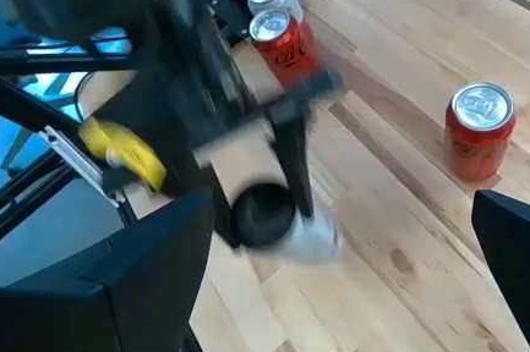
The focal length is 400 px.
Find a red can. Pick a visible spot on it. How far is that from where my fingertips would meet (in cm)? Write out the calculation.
Where the fingertips would meet: pixel (354, 202), depth ≈ 10.9 cm
Red can: pixel (481, 106), depth ≈ 37.3 cm
Ahead = object depth − fingertip depth = 37.3 − 10.9 = 26.4 cm
Right of the fingertips ≈ 14.6 cm
Down from the fingertips ≈ -4.5 cm
Total distance = √(ahead² + right² + down²) = √(26.4² + 14.6² + (-4.5)²) = 30.5 cm
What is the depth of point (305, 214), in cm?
27.8
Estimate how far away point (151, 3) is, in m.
0.201
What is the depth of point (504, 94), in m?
0.374
